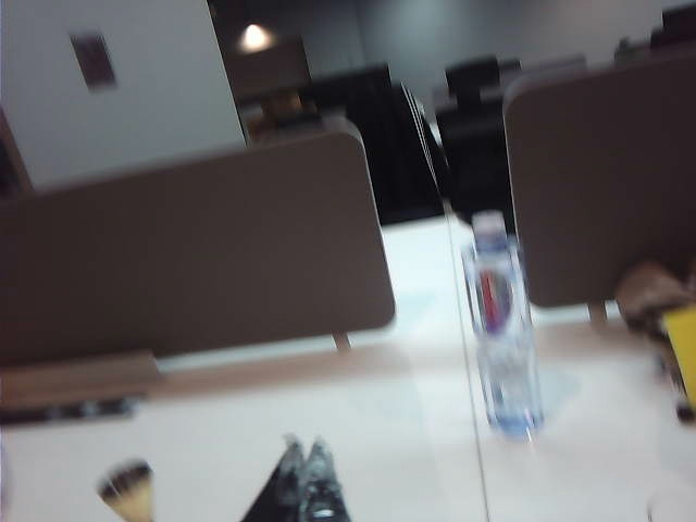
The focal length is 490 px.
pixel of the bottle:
[502, 327]
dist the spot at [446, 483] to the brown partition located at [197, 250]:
20.2 in
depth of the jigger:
not in frame
